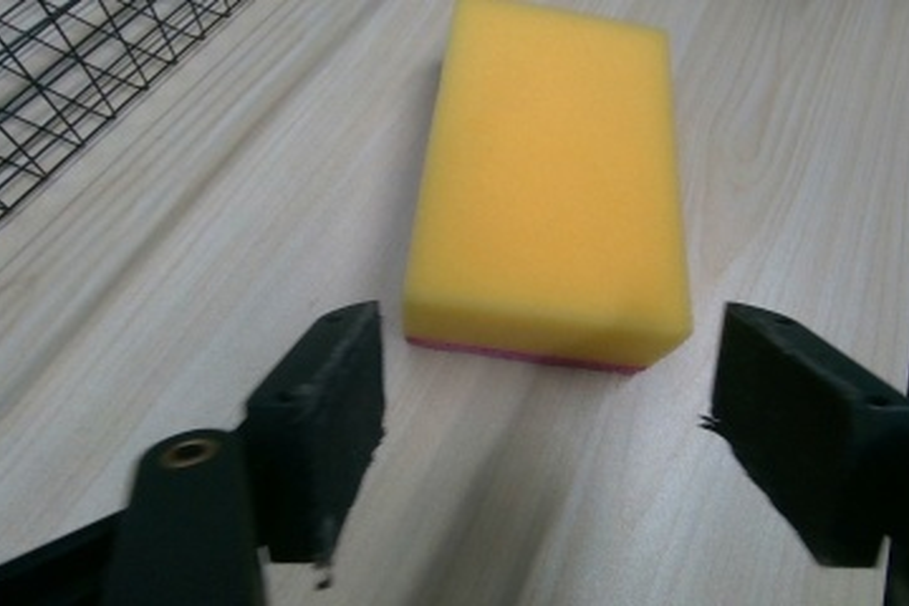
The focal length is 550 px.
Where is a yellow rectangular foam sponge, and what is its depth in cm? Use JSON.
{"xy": [549, 279], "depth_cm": 13.2}
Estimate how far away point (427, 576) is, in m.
0.13
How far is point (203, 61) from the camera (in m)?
0.18
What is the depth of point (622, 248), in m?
0.14
